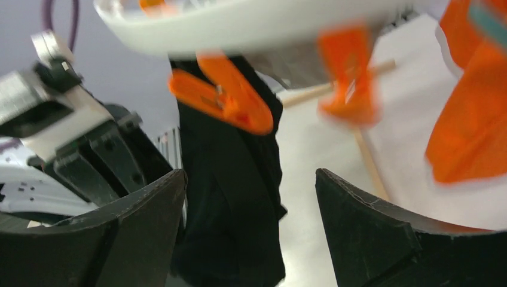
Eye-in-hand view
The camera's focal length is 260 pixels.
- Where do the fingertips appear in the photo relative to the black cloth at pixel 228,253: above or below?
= above
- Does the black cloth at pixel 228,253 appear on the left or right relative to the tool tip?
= left
